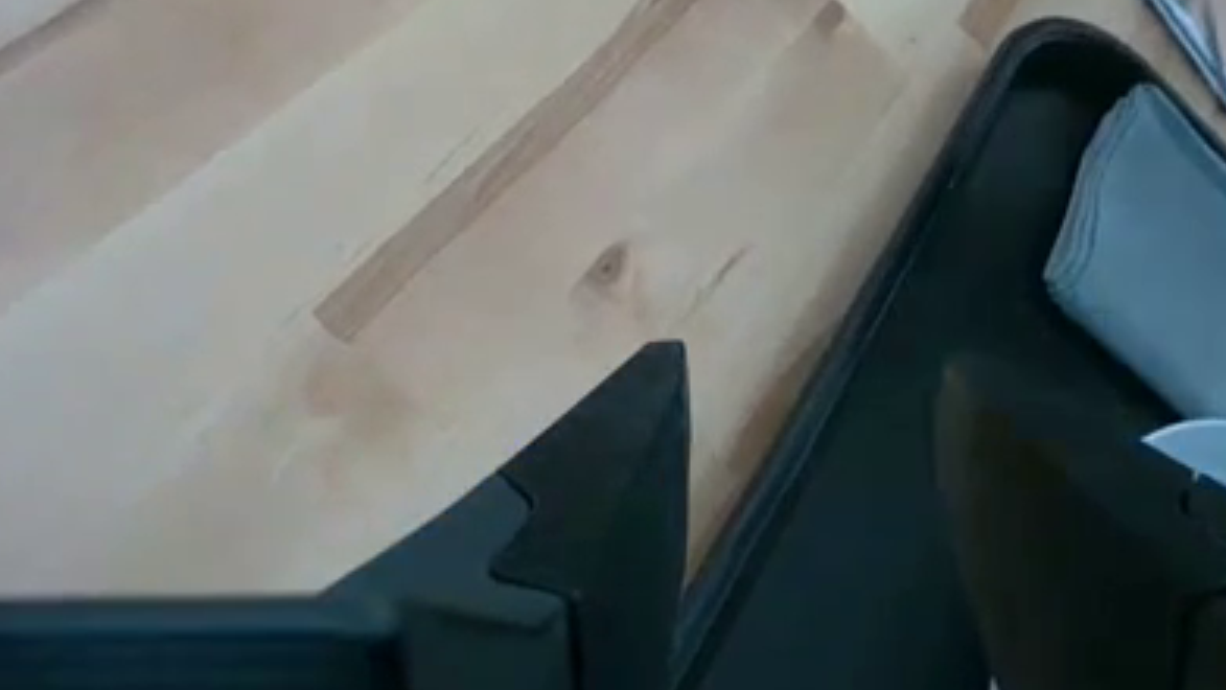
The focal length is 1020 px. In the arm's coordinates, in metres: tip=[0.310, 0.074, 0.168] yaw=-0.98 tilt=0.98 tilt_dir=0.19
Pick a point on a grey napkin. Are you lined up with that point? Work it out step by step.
Grey napkin: at (1205, 290)
Where the gripper would land if it went straight down: (408, 608)
Offset right in the picture ≈ 0.299 m
Offset up in the picture ≈ 0.141 m
Picture right, in the arm's axes = (cos(yaw), sin(yaw)) = (cos(-0.98), sin(-0.98)) = (0.557, -0.830)
Picture up, in the arm's axes = (-sin(yaw), cos(yaw)) = (0.830, 0.557)
Move = offset right × picture right + offset up × picture up = 0.299 × (0.557, -0.830) + 0.141 × (0.830, 0.557) = (0.284, -0.170) m
Goal = tip + move = (0.310, 0.074) + (0.284, -0.170) = (0.594, -0.096) m
Distance to move = √(0.284² + (-0.170)²) = 0.331 m
Lined up (within 0.02 m)? 0.331 ≥ 0.02, so no
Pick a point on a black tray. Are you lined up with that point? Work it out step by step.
Black tray: at (829, 666)
Where the gripper would land if it went straight down: (408, 608)
Offset right in the picture ≈ 0.117 m
Offset up in the picture ≈ -0.006 m
Picture right, in the arm's axes = (cos(yaw), sin(yaw)) = (cos(-0.98), sin(-0.98)) = (0.557, -0.830)
Picture up, in the arm's axes = (-sin(yaw), cos(yaw)) = (0.830, 0.557)
Move = offset right × picture right + offset up × picture up = 0.117 × (0.557, -0.830) + (-0.006) × (0.830, 0.557) = (0.060, -0.100) m
Goal = tip + move = (0.310, 0.074) + (0.060, -0.100) = (0.370, -0.026) m
Distance to move = √(0.060² + (-0.100)²) = 0.117 m
Lined up (within 0.02 m)? 0.117 ≥ 0.02, so no
